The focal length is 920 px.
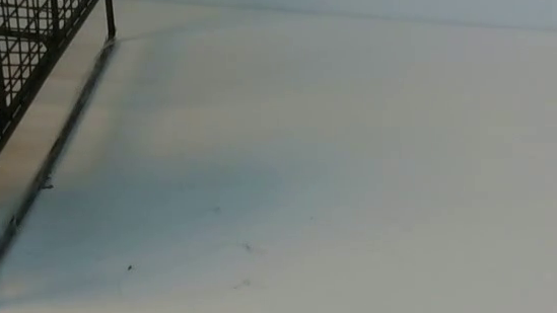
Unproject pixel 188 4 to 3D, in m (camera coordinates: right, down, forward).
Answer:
(-0.058, -0.097, 0.589)

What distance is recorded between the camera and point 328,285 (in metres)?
0.36

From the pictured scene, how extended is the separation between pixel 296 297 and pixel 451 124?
15.6 centimetres

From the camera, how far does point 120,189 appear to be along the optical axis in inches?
16.44

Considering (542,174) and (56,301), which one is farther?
(542,174)

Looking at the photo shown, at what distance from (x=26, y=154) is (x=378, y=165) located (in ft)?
0.55

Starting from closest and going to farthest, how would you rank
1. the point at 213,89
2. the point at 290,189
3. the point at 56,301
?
the point at 56,301 < the point at 290,189 < the point at 213,89

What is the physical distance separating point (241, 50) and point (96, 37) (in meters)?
0.09

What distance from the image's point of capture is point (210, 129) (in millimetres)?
464

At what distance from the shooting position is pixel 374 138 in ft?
1.50

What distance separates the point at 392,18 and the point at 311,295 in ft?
0.87

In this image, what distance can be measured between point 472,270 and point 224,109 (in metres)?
0.17

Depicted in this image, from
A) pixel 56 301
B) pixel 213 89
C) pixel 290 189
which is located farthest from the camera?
pixel 213 89

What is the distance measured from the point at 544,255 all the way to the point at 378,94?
0.481ft

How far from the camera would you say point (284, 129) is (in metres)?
0.47

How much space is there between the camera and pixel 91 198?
0.41m

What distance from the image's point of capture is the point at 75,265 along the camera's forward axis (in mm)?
372

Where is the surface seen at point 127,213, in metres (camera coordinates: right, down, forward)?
(-0.066, 0.025, 0.403)

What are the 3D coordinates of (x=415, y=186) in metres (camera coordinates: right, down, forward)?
(0.063, 0.014, 0.423)

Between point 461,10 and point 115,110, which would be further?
point 461,10

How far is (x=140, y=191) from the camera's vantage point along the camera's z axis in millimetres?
416

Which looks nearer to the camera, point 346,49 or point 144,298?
point 144,298

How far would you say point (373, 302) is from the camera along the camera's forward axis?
0.36 m
